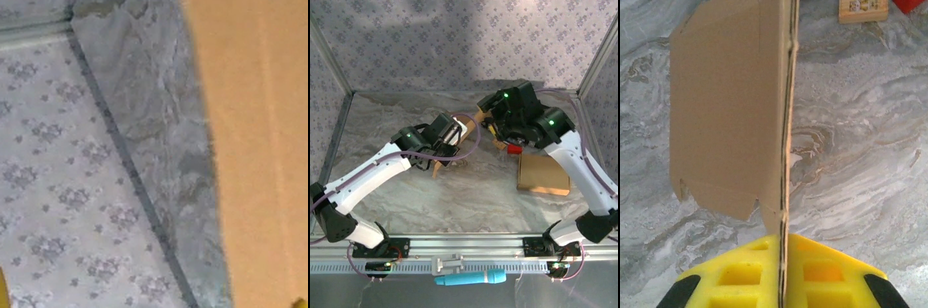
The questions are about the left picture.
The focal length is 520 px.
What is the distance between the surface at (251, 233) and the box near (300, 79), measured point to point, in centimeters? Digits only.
6.3
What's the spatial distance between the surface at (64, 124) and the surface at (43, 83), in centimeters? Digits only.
8.1
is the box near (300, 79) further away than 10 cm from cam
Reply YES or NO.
YES
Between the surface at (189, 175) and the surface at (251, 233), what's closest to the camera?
surface at (251, 233)
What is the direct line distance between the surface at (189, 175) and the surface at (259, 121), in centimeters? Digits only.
53.7
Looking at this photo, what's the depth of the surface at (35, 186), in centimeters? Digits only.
81.1
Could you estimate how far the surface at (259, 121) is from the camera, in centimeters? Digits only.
18.2
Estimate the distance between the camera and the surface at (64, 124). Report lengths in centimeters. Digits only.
86.8
